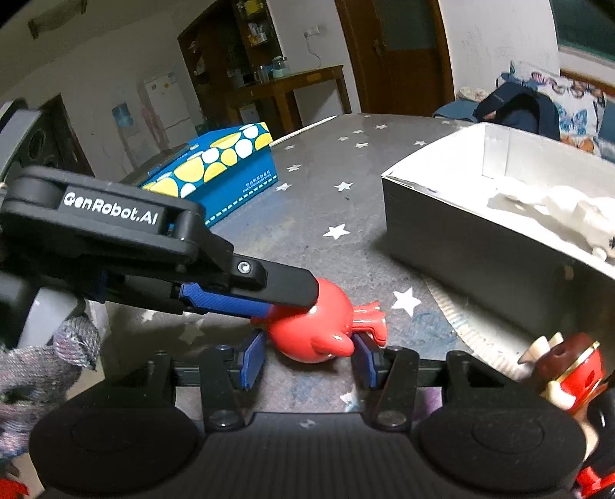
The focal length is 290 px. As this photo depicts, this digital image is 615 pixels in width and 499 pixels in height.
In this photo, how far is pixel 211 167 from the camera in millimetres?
310

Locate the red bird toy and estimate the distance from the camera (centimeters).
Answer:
(313, 327), 13.5 centimeters

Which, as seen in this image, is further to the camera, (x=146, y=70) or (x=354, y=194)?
(x=146, y=70)

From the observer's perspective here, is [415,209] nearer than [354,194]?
Yes

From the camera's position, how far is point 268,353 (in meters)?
0.184

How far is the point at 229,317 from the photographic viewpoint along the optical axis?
0.717ft

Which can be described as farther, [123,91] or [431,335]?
[123,91]

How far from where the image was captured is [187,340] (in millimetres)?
209

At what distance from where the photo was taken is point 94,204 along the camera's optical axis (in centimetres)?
7.0

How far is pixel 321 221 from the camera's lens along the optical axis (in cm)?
29.0

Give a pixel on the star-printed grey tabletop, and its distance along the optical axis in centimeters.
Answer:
[327, 200], 32.4 centimeters

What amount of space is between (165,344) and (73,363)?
0.410 feet

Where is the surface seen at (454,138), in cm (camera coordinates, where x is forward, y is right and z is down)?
(22.1, 13.7, -11.8)

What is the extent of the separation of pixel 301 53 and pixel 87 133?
127.88 inches

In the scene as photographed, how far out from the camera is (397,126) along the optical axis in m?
0.504

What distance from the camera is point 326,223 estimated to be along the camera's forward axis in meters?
0.286

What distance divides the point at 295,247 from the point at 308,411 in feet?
0.515

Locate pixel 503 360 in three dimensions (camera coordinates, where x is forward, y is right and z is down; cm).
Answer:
(13.3, 11.6, 5.6)

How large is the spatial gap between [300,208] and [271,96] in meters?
1.959

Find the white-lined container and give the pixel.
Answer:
(434,214)
